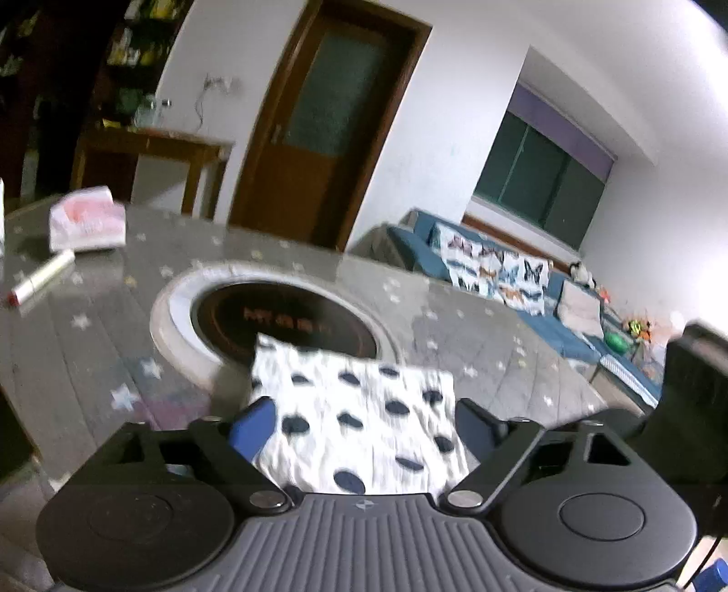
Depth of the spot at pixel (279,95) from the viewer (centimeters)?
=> The depth is 182 cm.
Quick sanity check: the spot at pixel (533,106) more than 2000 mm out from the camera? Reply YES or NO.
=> YES
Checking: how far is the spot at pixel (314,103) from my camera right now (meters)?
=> 2.10 m or so.
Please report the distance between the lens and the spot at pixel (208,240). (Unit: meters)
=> It's 0.54 m away.
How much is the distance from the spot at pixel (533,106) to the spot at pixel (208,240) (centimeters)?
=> 351 cm
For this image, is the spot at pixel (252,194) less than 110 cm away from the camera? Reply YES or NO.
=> NO
